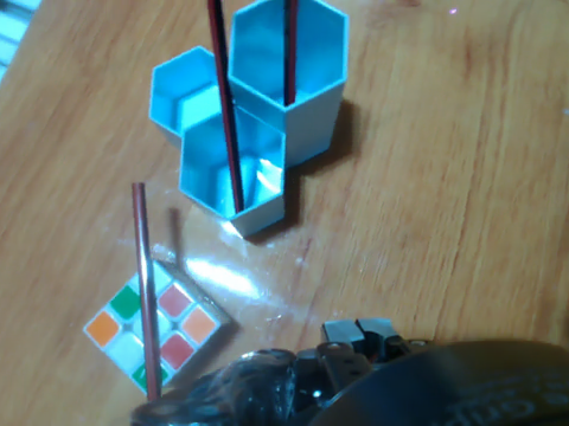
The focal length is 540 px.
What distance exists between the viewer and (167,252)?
0.36m

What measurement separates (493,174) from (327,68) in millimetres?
136

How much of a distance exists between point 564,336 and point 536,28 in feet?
0.68

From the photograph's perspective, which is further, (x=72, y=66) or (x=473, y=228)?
(x=72, y=66)

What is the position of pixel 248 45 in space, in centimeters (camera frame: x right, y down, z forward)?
(-1.9, -8.9, 28.5)

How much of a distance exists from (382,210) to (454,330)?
8.9cm

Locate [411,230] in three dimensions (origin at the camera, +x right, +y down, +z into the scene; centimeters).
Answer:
(8.4, 1.1, 35.6)

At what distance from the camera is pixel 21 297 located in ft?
1.16

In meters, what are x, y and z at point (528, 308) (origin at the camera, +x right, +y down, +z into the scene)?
(0.154, 0.060, 0.346)

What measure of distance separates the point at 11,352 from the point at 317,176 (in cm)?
23.2

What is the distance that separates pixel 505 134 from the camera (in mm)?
366

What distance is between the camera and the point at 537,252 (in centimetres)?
35.2

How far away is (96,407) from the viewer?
0.34m

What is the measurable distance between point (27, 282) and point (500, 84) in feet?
1.13

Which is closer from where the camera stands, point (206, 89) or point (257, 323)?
point (257, 323)

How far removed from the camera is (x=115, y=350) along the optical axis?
291 millimetres

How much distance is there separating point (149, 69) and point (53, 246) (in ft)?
0.46

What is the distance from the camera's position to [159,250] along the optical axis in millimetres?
356

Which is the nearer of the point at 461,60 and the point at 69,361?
the point at 69,361

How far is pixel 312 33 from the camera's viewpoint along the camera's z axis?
0.29 meters

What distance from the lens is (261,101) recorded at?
258 mm
